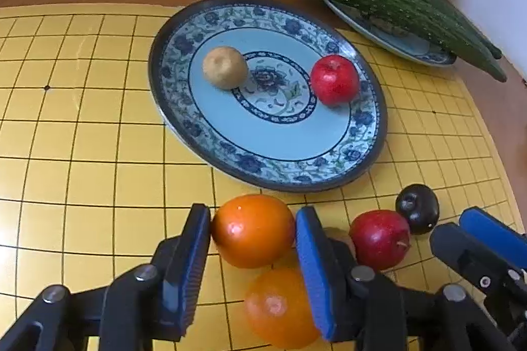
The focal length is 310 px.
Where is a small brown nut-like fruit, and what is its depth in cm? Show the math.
Pixel: (225, 67)
Opposite edges: (209, 51), (240, 83)
Span in pixels = √((240 − 209)² + (83 − 51)²) = 45 px
Physical span ≈ 2.4 cm
Depth = focal length × physical span ÷ span in pixels = 310 × 2.4 ÷ 45 = 16.5 cm
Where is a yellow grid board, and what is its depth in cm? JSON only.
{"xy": [56, 175], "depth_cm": 12.6}
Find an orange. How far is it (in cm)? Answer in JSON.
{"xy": [253, 227], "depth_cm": 11.0}
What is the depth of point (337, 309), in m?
0.066
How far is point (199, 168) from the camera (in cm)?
14.9
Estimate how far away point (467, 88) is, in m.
0.280
